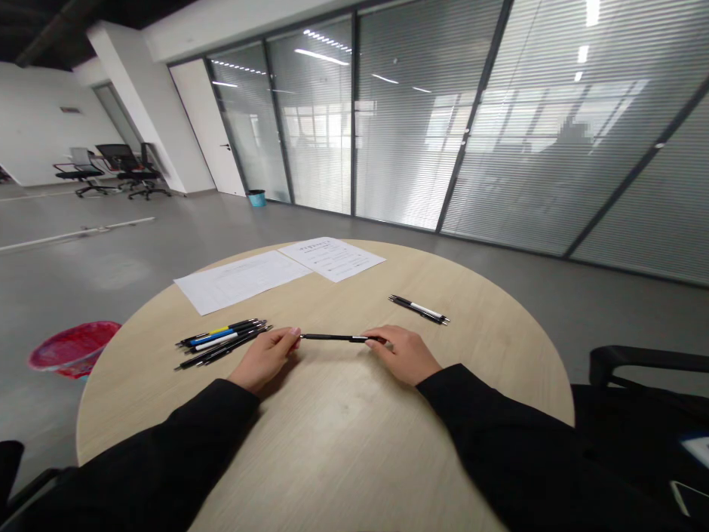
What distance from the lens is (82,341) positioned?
3.540 feet

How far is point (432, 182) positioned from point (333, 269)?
17.751 feet

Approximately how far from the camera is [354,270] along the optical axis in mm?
690

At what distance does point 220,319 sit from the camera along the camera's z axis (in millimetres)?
503

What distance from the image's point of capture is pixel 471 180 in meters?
3.690

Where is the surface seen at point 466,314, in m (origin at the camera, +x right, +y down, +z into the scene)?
(0.240, 0.139, 0.527)

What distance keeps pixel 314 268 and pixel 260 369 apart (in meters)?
0.409

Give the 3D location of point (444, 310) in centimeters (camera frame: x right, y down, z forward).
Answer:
(19.7, 13.1, 54.0)

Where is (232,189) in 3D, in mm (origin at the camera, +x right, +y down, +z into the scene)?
(-2276, -1894, 4418)

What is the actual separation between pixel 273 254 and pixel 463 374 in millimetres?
652

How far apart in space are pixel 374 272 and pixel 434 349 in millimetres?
312

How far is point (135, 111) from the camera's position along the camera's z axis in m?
3.615

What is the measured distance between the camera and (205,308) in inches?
20.71

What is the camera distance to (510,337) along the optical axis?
1.555 feet

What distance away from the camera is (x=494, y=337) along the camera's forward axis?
472 millimetres

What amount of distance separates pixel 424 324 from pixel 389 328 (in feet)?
0.477

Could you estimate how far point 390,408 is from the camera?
345mm
